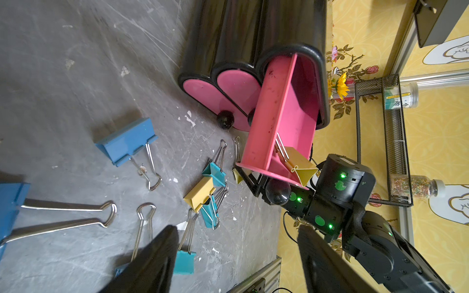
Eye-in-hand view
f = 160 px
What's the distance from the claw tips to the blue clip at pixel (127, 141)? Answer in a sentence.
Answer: It's 5.4 inches.
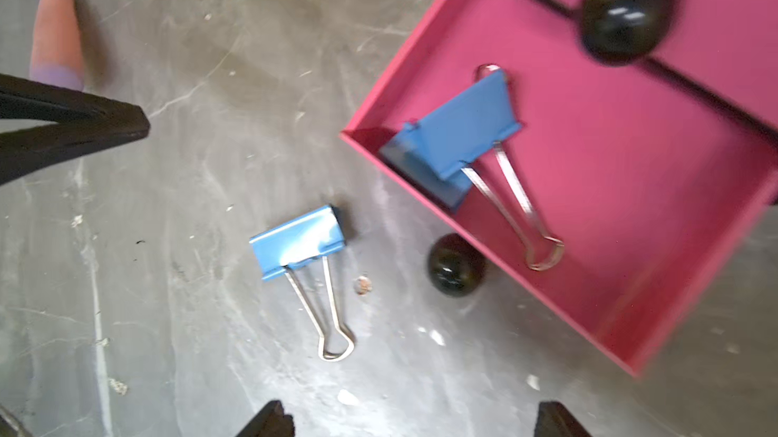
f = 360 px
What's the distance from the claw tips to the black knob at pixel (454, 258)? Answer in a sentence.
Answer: It's 3.4 inches.
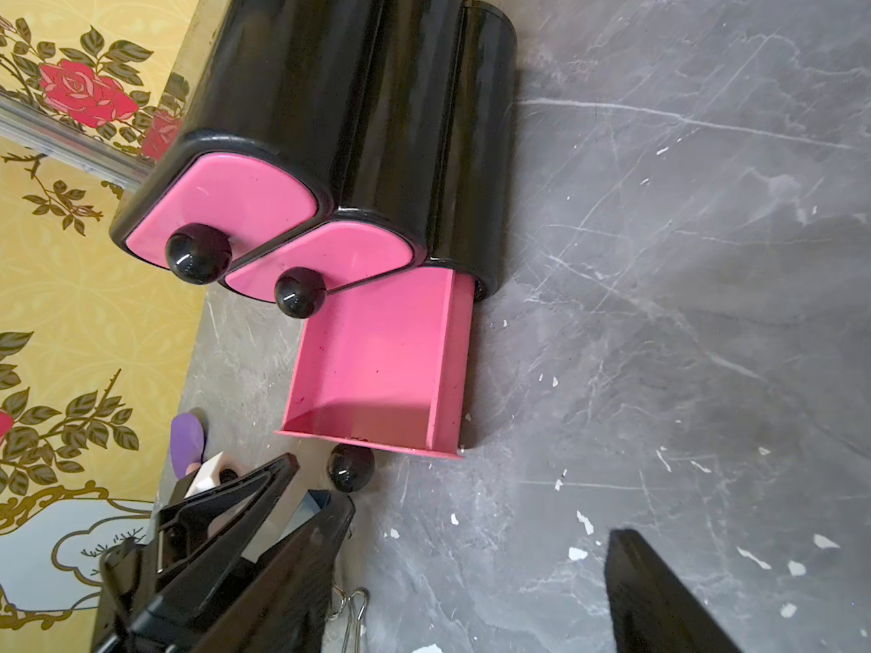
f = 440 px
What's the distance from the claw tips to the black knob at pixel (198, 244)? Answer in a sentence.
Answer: It's 8.0 inches.
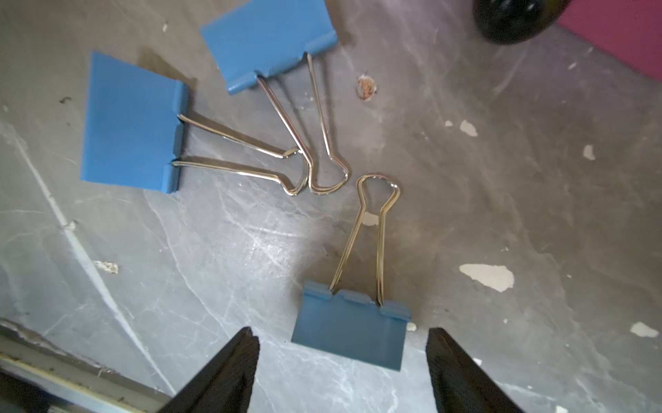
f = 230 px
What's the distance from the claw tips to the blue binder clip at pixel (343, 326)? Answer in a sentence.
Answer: It's 0.5 inches.
